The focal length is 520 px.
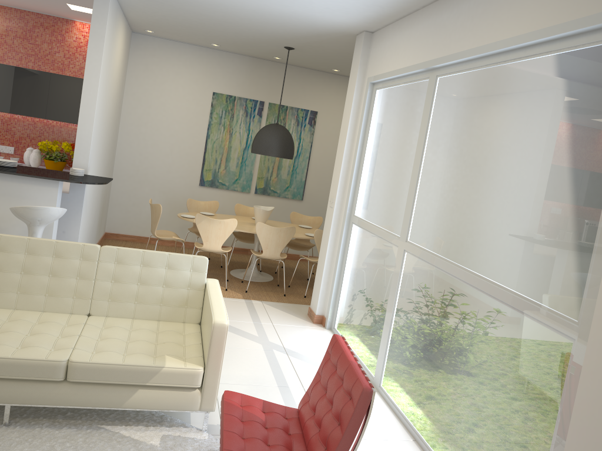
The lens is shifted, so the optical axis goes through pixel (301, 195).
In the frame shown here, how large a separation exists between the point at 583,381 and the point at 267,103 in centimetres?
684

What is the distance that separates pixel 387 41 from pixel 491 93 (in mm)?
1953

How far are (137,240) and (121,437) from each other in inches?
213

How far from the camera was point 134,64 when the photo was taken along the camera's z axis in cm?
790

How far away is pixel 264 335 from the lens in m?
5.12

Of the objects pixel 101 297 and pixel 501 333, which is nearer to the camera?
pixel 501 333

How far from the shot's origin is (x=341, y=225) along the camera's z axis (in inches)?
220

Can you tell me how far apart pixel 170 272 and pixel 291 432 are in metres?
1.56

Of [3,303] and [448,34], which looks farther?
[448,34]

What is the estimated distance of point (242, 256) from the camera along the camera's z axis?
334 inches

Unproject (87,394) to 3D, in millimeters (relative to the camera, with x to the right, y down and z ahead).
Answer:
(-1244, 1163, 3029)

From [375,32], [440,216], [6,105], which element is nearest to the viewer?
[440,216]

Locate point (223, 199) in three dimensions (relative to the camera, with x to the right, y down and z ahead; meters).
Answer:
(-1.26, 0.07, 8.46)

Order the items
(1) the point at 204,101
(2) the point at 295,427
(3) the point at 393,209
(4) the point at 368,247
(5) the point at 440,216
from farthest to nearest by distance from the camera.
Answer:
(1) the point at 204,101
(4) the point at 368,247
(3) the point at 393,209
(5) the point at 440,216
(2) the point at 295,427

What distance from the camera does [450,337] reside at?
3.38 m

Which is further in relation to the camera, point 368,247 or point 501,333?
point 368,247

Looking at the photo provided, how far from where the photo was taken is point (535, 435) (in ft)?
8.36

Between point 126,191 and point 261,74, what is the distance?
110 inches

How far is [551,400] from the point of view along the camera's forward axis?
97.7 inches

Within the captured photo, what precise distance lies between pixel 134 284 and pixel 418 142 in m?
2.45

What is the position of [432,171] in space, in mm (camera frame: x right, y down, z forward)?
(996, -178, 3927)

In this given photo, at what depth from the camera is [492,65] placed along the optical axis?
3.35 meters

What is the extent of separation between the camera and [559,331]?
8.16ft
